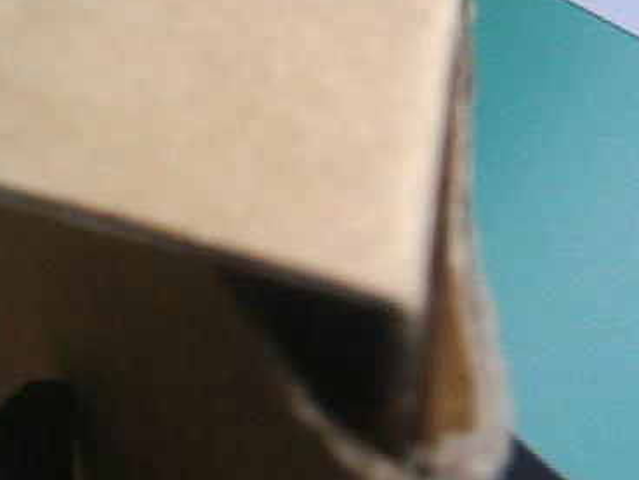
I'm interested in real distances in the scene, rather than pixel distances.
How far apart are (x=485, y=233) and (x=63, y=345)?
217 millimetres

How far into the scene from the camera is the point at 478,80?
352 mm

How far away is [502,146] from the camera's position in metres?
0.33

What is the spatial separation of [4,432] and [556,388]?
0.21m

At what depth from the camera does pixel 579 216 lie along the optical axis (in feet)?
1.04

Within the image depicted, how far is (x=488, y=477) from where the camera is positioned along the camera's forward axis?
0.10 metres

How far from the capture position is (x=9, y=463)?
0.300ft

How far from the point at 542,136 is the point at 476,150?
0.03 meters

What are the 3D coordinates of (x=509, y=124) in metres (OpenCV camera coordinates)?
(0.073, -0.045, 0.340)

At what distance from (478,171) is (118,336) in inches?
9.63

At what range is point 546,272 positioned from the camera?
11.84 inches

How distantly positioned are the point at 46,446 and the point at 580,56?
1.054ft

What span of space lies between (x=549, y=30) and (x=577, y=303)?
0.459 ft

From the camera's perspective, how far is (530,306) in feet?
0.96

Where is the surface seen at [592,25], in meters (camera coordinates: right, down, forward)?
(0.118, -0.093, 0.386)

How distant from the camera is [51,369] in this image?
4.59 inches

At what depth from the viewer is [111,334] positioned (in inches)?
3.81

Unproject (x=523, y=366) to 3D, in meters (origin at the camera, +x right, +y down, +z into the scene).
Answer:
(0.063, 0.039, 0.277)
